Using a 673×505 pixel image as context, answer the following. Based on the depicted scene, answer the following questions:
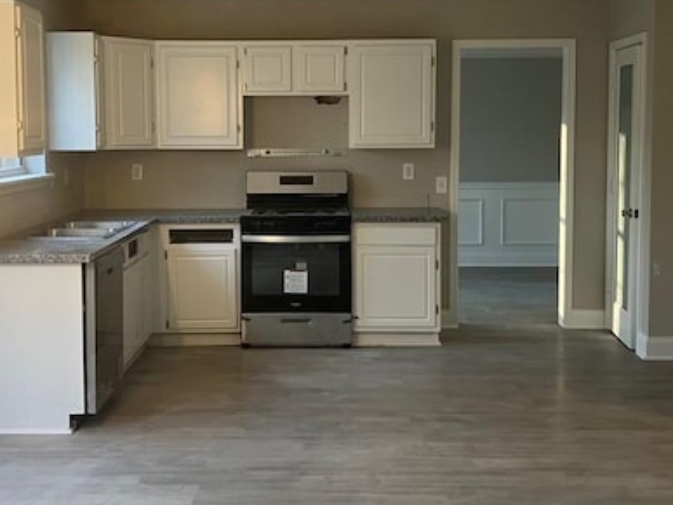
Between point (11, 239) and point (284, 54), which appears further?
point (284, 54)

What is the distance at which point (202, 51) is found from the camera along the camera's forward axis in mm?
6402

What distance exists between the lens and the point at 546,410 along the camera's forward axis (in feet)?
16.2

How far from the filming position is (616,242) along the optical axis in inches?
263

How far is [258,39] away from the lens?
21.9 ft

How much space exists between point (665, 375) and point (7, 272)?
12.8 ft

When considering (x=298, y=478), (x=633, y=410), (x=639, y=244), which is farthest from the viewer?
(x=639, y=244)

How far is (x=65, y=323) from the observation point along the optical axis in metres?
4.40

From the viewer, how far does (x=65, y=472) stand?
13.0 feet

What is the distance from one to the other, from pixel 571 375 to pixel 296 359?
68.5 inches

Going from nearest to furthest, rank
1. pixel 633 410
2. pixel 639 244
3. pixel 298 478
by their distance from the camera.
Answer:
1. pixel 298 478
2. pixel 633 410
3. pixel 639 244

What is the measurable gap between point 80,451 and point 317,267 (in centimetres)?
242

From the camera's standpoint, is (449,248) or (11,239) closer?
(11,239)

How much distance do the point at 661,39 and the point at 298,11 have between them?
8.39 ft

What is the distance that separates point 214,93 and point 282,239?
3.98 feet

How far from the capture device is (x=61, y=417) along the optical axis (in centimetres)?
447

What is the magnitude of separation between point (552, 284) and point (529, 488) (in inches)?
207

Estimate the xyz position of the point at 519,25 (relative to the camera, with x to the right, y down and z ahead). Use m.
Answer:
(1.36, -1.70, 6.72)

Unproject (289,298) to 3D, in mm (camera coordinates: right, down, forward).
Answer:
(-327, 318, 6254)

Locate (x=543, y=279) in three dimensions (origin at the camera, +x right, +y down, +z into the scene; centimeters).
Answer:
(209, 27, 925)

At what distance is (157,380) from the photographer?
216 inches

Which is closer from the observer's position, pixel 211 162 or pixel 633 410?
pixel 633 410

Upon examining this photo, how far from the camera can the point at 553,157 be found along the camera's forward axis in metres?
9.92
